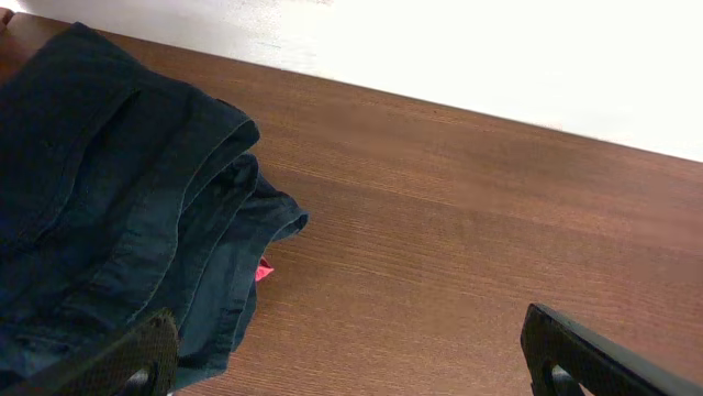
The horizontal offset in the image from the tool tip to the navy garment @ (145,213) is 0.14 meters to the left.
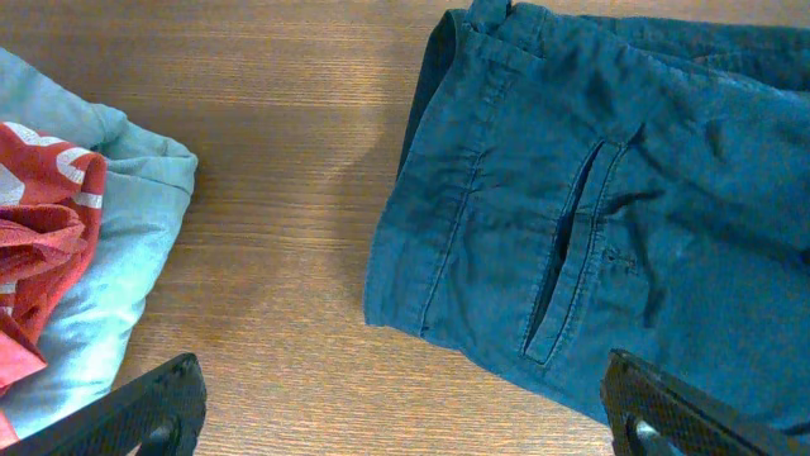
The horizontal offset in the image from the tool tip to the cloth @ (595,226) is 0.10 meters to the right.
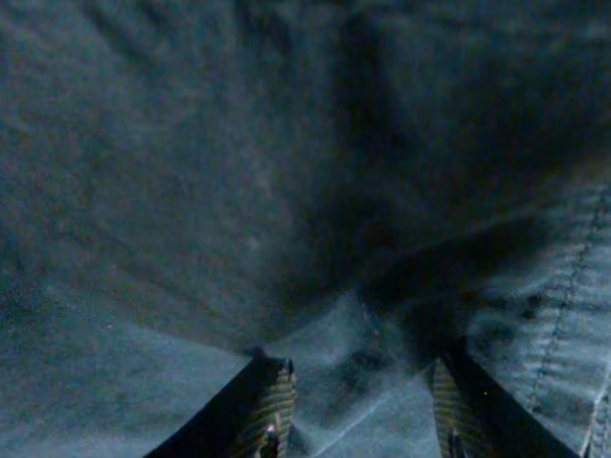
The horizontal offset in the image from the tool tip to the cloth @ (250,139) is 0.02 meters to the left.
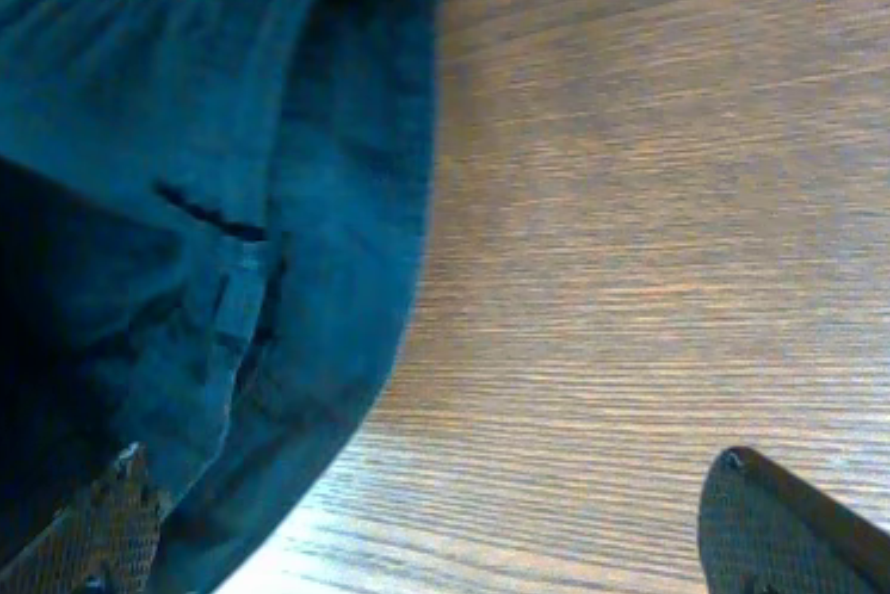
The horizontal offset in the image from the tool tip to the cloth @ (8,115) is 0.12 meters to the left.
